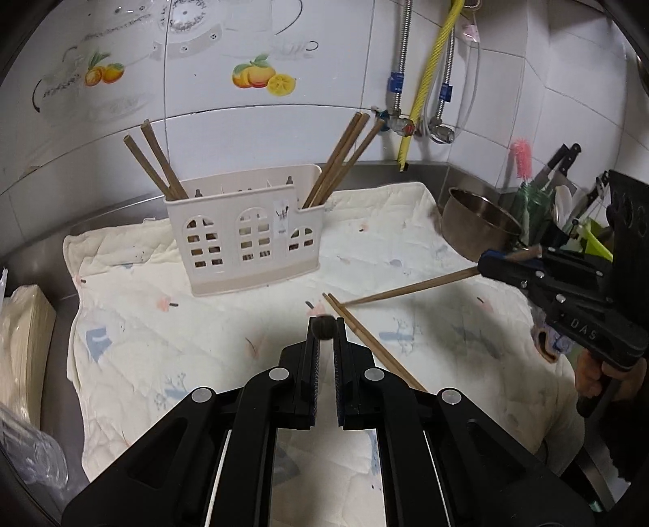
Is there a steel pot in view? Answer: yes
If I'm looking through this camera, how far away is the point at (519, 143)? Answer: 403 millimeters
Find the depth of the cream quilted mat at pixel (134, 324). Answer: 245 millimeters
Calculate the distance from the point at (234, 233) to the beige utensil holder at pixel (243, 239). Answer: 15 millimeters
